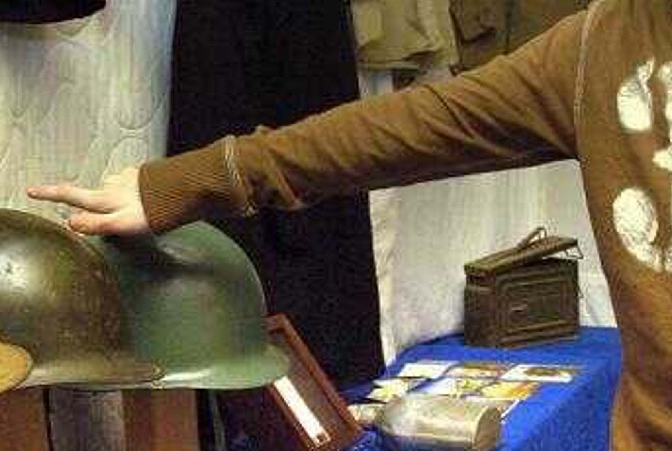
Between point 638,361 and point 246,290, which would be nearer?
point 638,361

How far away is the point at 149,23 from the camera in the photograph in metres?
2.25

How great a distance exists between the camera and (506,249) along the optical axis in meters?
3.52

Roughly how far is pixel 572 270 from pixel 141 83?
1.46 metres

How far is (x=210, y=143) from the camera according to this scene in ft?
6.88

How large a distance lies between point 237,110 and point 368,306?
577 mm

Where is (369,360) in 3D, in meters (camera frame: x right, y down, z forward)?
(0.07, 0.27, 2.68)

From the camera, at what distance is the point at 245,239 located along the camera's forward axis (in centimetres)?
233

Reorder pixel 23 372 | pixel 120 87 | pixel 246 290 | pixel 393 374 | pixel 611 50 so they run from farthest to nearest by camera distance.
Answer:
pixel 393 374
pixel 120 87
pixel 246 290
pixel 611 50
pixel 23 372

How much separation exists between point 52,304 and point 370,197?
1572mm

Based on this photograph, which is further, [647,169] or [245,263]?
[245,263]

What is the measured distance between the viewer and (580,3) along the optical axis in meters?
3.25

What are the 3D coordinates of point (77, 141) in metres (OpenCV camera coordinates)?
(-0.41, -0.14, 2.10)

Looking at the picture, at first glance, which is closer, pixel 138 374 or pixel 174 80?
pixel 138 374

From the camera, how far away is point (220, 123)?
2255 millimetres

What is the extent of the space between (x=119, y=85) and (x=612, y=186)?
105cm

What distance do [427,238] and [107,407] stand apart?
125cm

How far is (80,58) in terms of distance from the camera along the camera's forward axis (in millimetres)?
2091

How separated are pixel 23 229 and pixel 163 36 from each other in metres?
0.90

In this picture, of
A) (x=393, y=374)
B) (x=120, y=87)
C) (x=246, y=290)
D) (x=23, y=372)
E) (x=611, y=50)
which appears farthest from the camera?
(x=393, y=374)

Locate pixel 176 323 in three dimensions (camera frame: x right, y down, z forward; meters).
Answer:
(-0.19, 0.12, 1.61)

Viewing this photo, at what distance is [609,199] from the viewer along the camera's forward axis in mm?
1401

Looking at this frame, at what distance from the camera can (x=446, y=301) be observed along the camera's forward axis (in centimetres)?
332
